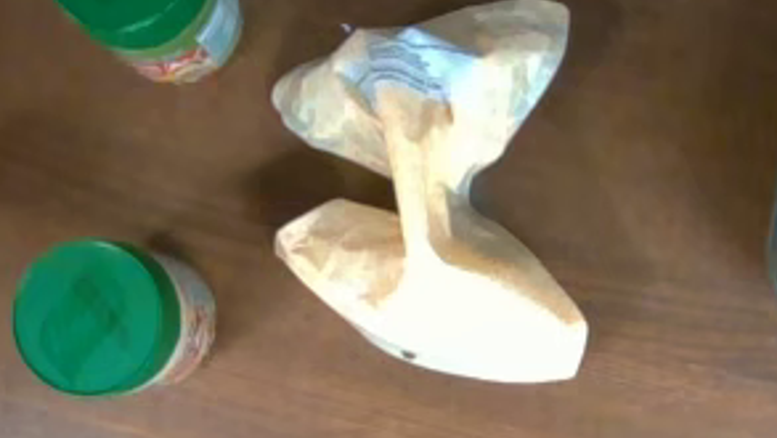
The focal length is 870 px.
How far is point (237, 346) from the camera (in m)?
0.434
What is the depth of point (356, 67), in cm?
38.3
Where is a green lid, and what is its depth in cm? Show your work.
Position in the image: (96, 295)
Edges: (14, 317), (179, 317)
Size in pixels = 179 - 14 = 165 px
True size ≈ 6.8 cm
Depth = focal length · true size / size in pixels = 870 · 6.8 / 165 = 35.9 cm
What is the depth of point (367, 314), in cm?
37.1
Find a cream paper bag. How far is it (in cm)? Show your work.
Position in the image: (415, 104)
Edges: (417, 28), (435, 370)
Size in pixels = √((435 - 417)² + (370 - 28)²) = 342 px
True size ≈ 15.1 cm
Depth = focal length · true size / size in pixels = 870 · 15.1 / 342 = 38.4 cm
